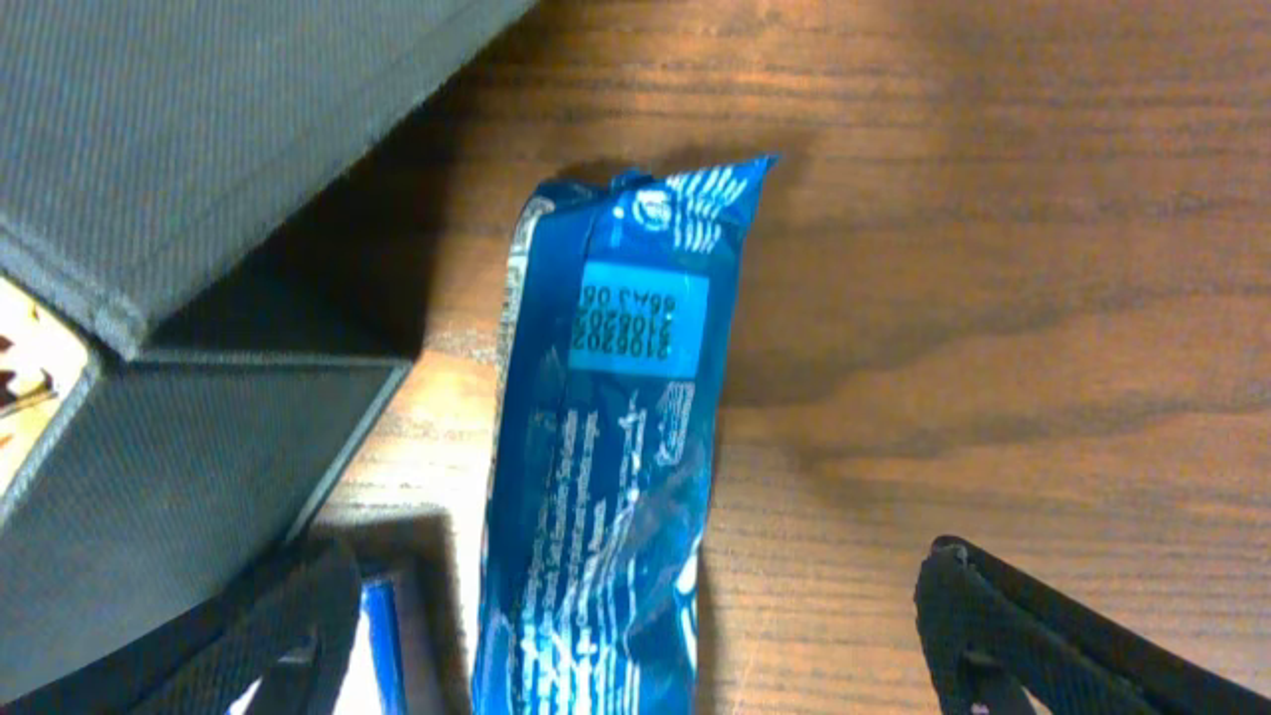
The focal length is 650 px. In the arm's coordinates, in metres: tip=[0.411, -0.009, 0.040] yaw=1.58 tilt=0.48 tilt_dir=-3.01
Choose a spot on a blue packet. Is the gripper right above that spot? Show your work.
Blue packet: at (624, 265)
Going straight down, the gripper lands at: (634, 564)
Error right in the image ≈ -0.002 m
Error up in the image ≈ 0.050 m
Image right, in the arm's axes = (cos(yaw), sin(yaw)) = (cos(1.58), sin(1.58)) = (-0.009, 1.000)
Image up, in the arm's axes = (-sin(yaw), cos(yaw)) = (-1.000, -0.009)
Move = error right × image right + error up × image up = -0.002 × (-0.009, 1.000) + 0.050 × (-1.000, -0.009) = (-0.050, -0.002) m
New position = tip + move = (0.411, -0.009) + (-0.050, -0.002) = (0.361, -0.011) m
Length of the move = √((-0.050)² + (-0.002)²) = 0.050 m
Lined up (within 0.02 m)? 0.050 ≥ 0.02, so no
